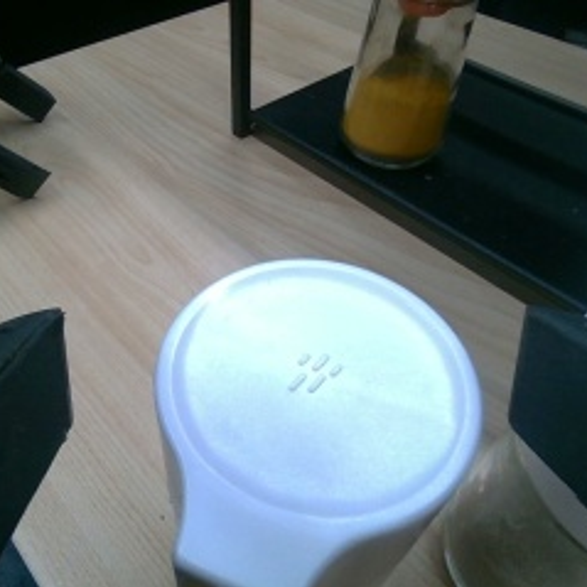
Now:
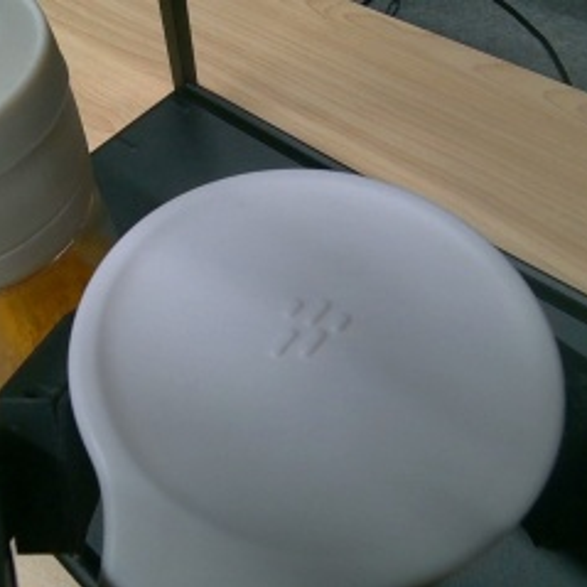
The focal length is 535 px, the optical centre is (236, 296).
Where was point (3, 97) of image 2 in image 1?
out of view
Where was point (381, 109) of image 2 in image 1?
[532, 72]
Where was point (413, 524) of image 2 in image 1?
out of view
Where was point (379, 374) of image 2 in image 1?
out of view
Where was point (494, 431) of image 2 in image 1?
out of view
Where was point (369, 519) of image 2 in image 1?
out of view
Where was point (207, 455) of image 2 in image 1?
out of view
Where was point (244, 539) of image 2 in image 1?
out of view
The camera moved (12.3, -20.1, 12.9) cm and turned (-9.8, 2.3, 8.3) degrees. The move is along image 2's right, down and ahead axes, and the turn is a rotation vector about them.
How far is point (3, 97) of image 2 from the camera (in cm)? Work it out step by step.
In image 1: out of view, so can't triangulate
Depth by eye ≈ 8.2 cm
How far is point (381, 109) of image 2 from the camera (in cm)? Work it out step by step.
In image 1: (532, 72)
Lens distortion: small
With the camera's turn undone = (532, 72) rotated by (9.8, -2.3, -8.3) degrees = (488, -82)
Parallax in y = -82 − 109 = -191 px
Pixels from centre = -82 − 296 = -378 px
Depth = (focal length × move down − pixels from centre × move ahead) / parallax = (535 × (-20.1) − (-378) × 12.9) / (-191) = (-10753.5 − (-4876.2)) / (-191) = -5877.3 / (-191) = 30.8 cm
